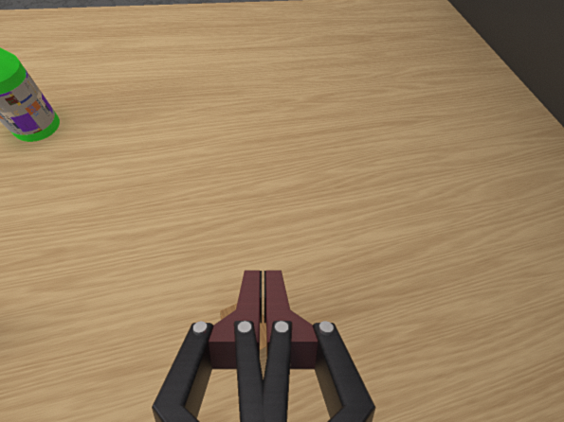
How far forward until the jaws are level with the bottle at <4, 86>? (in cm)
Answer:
25.2 cm
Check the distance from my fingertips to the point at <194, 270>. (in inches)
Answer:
9.3 in
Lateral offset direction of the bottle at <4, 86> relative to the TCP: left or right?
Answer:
left
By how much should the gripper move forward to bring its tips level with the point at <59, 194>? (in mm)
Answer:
238 mm
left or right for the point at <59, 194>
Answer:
left
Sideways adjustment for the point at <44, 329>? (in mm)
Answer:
226 mm left
